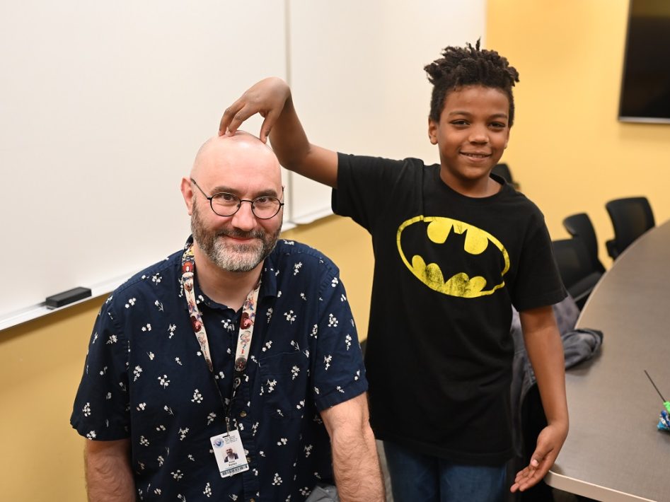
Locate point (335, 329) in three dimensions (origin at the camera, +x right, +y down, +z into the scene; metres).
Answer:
(0.00, 0.18, 1.46)

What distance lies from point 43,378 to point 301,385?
3.81 feet

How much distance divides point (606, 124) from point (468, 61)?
4394 mm

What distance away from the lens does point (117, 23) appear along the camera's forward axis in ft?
7.26

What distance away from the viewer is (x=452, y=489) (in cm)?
165

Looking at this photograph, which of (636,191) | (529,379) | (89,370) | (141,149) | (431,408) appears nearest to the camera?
(89,370)

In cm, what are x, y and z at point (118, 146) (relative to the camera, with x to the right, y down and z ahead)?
(-77, -37, 228)

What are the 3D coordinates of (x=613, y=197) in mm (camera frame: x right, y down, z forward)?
(2370, -455, 5513)

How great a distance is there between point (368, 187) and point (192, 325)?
0.58 m

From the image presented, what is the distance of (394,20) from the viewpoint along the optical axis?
3.99 m

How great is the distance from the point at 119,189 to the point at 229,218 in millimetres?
1161

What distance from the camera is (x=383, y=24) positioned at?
3.89 metres

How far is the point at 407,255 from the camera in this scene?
1.60m

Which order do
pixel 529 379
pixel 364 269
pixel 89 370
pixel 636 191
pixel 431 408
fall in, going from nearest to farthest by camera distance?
pixel 89 370 → pixel 431 408 → pixel 529 379 → pixel 364 269 → pixel 636 191

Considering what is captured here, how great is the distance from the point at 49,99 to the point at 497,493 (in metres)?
1.75

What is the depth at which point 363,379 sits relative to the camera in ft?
4.79

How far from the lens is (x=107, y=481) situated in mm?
1389

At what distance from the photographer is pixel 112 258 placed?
92.0 inches

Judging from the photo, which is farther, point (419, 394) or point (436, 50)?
point (436, 50)

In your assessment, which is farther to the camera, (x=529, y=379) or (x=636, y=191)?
(x=636, y=191)

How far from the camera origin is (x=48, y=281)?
2.13 m

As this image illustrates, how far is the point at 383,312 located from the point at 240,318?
41 centimetres

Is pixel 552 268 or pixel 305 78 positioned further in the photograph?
pixel 305 78
